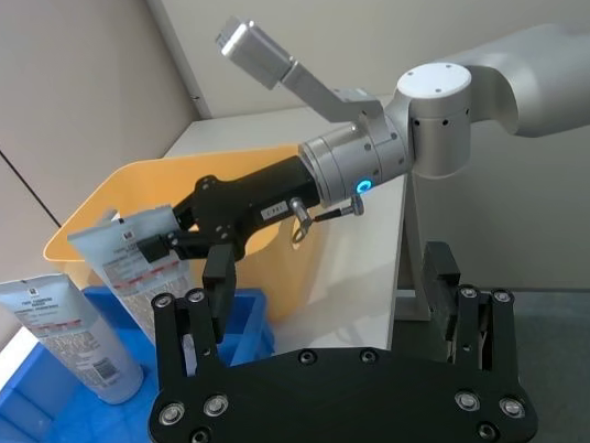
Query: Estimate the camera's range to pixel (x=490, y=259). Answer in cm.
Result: About 107.1 centimeters from the camera.
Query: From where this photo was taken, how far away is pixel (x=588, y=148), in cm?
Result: The camera is 82.6 centimeters from pixel (x=588, y=148).
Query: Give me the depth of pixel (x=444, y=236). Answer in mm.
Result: 1047 millimeters or so.
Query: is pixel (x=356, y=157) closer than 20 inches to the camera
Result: Yes.
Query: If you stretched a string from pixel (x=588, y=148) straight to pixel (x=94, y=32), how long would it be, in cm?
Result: Roughly 92.4 centimeters in a straight line.
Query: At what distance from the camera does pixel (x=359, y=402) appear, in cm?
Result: About 11.4 centimeters.
